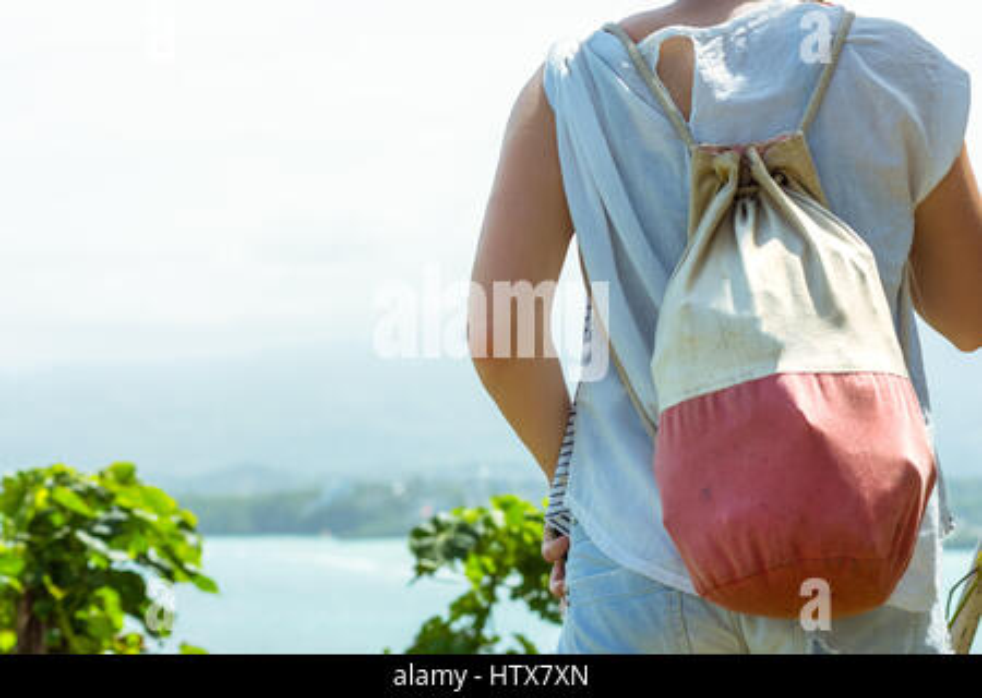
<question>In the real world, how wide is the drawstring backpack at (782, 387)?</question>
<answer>I'd say 0.25 m.</answer>
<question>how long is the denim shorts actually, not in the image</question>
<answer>close to 0.36 m</answer>
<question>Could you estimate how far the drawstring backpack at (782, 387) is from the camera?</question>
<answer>Estimated at 1.84 m.</answer>
